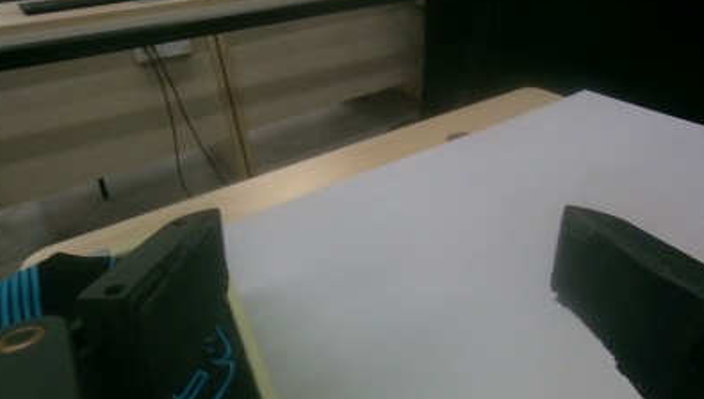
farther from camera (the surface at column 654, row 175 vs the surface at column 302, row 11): the surface at column 302, row 11
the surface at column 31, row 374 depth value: 5.0 cm
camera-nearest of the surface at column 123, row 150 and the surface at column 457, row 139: the surface at column 457, row 139
